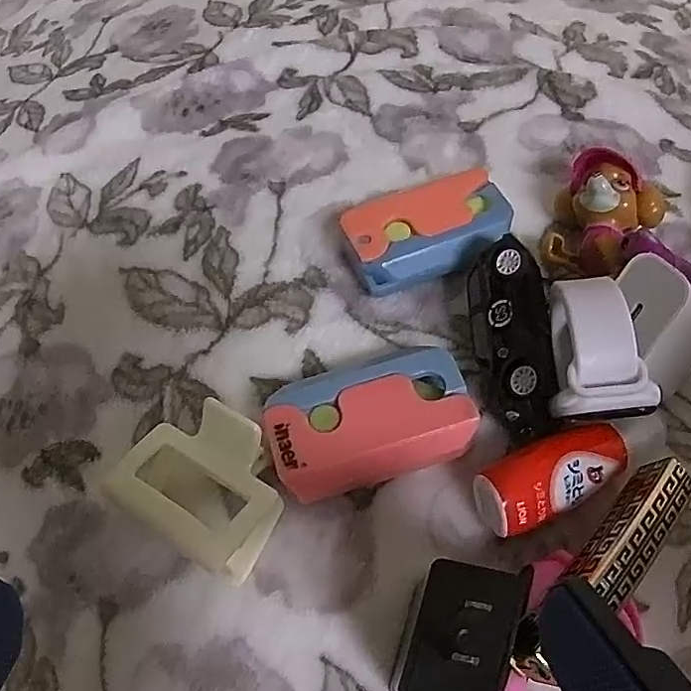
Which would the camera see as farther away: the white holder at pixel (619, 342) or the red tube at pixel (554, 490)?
Farther: the red tube
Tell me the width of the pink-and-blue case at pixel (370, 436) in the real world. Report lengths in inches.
1.6 in or so.
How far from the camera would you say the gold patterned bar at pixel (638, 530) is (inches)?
It's roughly 6.0 in from the lens.
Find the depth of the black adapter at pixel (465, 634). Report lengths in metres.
Estimated at 0.136 m.
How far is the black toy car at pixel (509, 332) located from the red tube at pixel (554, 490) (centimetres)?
Estimated: 5.5 cm.
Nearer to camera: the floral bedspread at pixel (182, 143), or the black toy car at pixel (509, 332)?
The black toy car is in front.
